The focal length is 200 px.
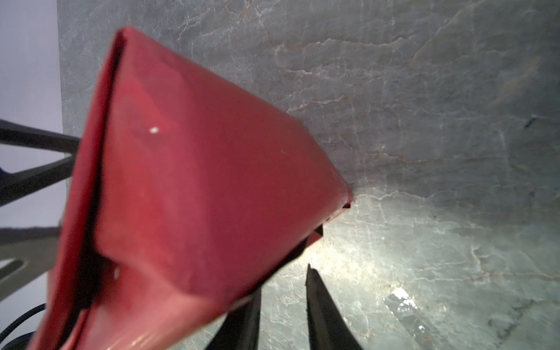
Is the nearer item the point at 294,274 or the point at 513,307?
the point at 513,307

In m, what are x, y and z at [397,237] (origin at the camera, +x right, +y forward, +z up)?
(0.082, 0.140, -0.046)

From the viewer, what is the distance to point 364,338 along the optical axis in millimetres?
157

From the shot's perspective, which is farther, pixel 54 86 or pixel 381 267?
pixel 54 86

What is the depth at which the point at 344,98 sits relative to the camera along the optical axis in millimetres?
150

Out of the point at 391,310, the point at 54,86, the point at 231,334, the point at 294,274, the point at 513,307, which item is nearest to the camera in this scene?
the point at 231,334

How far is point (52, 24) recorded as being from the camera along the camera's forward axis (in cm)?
42.2

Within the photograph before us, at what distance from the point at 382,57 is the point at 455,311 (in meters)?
0.166

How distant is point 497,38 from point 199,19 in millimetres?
253

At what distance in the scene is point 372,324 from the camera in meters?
0.154

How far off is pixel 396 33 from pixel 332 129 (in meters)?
0.070

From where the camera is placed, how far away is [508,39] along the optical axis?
0.351 feet

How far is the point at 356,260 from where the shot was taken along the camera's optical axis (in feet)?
0.510

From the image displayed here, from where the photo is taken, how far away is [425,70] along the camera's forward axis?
0.125m

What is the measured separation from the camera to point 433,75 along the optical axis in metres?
0.124

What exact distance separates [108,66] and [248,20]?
16.7 cm

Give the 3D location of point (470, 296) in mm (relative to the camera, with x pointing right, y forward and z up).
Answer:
(118, 123, -76)

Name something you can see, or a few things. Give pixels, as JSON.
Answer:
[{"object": "paper", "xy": [197, 197]}]
